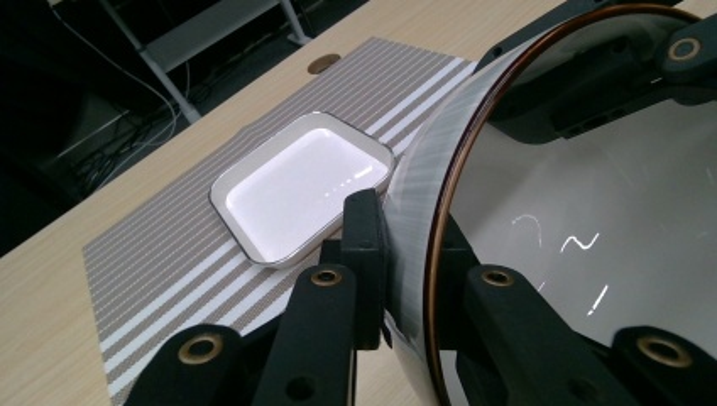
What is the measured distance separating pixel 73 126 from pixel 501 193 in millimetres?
2399

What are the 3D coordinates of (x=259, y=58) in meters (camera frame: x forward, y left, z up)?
(2.191, 0.592, 0.867)

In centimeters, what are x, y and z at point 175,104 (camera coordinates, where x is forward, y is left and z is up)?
(201.4, 101.2, 54.7)

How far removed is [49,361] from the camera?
0.315 metres

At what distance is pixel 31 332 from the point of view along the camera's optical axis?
0.346 m

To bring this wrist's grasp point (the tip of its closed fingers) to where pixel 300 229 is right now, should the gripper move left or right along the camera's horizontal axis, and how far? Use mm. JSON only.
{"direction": "left", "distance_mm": 60}

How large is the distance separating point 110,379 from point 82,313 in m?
0.094

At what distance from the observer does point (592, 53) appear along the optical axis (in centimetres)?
8.1

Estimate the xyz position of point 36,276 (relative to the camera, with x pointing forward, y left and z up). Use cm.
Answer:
(40.2, 35.6, -8.1)

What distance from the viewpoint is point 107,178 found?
1.800 m

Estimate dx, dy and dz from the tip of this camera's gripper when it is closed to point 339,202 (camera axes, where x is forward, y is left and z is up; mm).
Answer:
(212, 27, 8)

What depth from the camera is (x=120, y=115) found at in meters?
2.030

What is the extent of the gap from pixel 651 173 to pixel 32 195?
1749mm

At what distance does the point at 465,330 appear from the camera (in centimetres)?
6.8

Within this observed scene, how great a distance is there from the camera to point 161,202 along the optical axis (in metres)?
0.416

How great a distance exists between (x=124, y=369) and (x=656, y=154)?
358 millimetres

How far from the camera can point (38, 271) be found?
1.339ft

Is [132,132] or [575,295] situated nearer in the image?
[575,295]

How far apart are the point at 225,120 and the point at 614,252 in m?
0.472

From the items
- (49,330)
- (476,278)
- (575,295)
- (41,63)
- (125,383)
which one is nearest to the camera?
(476,278)

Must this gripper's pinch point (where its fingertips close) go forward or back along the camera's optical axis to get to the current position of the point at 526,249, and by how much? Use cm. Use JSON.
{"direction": "forward", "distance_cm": 2.4}

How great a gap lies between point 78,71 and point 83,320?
1.911 meters

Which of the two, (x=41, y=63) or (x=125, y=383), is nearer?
(x=125, y=383)

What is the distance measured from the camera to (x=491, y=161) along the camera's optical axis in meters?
0.136

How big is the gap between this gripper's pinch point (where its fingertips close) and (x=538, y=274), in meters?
0.065

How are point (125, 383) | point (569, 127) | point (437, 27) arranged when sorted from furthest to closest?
point (437, 27)
point (125, 383)
point (569, 127)
